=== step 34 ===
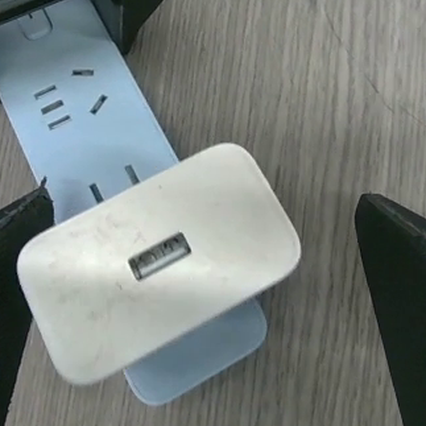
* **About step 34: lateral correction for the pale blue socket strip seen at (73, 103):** left
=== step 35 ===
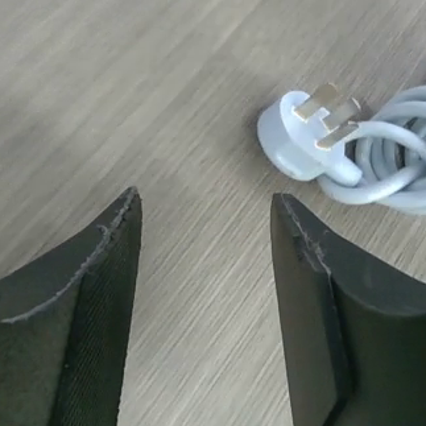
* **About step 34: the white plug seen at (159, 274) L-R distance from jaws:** left 8 millimeters
